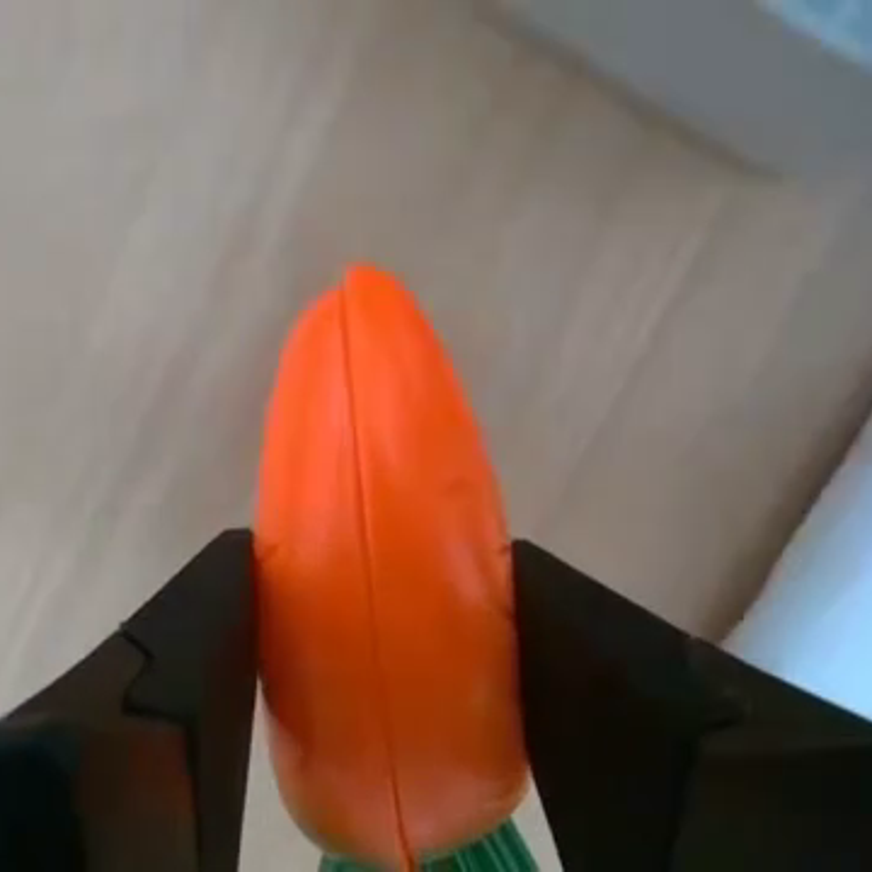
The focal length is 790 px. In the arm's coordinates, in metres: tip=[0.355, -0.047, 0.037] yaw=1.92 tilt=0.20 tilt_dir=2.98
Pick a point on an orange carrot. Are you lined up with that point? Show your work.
Orange carrot: at (379, 570)
Going straight down, the gripper lands at: (396, 581)
Offset right in the image ≈ -0.005 m
Offset up in the image ≈ 0.007 m
Image right, in the arm's axes = (cos(yaw), sin(yaw)) = (cos(1.92), sin(1.92)) = (-0.342, 0.940)
Image up, in the arm's axes = (-sin(yaw), cos(yaw)) = (-0.940, -0.342)
Move = offset right × image right + offset up × image up = -0.005 × (-0.342, 0.940) + 0.007 × (-0.940, -0.342) = (-0.005, -0.007) m
Target = tip + move = (0.355, -0.047) + (-0.005, -0.007) = (0.350, -0.054) m
Distance to move = √((-0.005)² + (-0.007)²) = 0.009 m
Lined up (within 0.02 m)? 0.009 < 0.02, so yes
